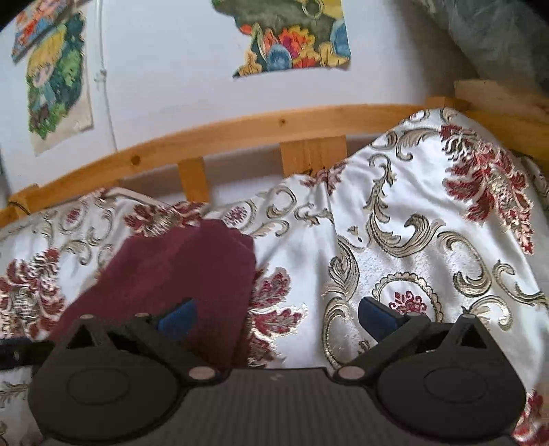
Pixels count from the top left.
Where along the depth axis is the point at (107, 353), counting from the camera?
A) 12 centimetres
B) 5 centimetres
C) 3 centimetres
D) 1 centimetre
B
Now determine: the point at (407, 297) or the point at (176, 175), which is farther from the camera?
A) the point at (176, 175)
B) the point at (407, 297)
A
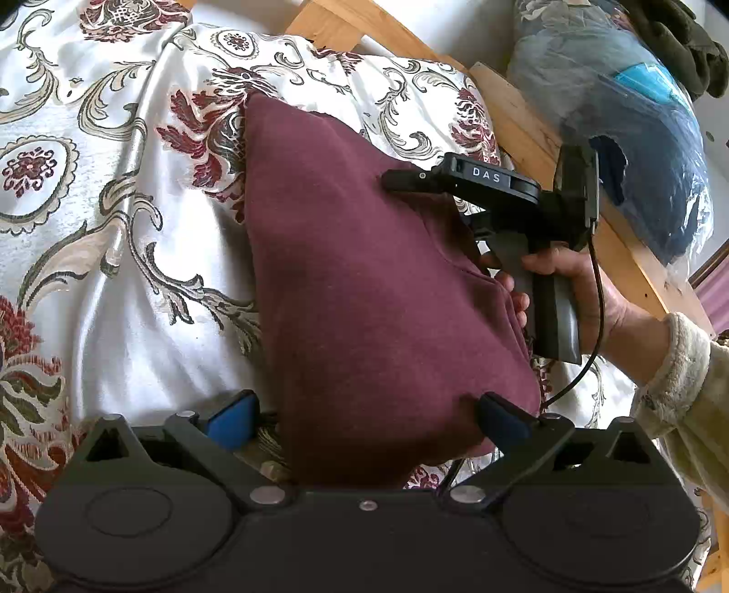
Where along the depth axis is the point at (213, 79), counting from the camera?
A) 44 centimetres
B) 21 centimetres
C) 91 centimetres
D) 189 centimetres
B
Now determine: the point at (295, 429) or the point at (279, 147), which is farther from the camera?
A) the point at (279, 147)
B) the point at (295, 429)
A
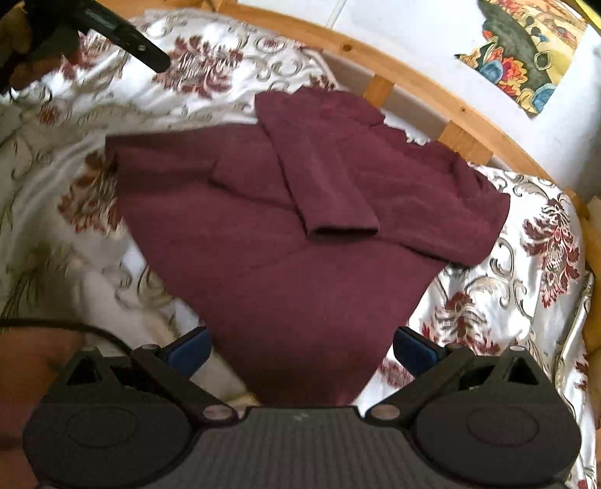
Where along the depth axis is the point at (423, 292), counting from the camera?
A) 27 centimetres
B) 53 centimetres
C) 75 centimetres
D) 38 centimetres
A
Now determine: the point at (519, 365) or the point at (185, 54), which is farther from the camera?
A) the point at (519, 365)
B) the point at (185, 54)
B
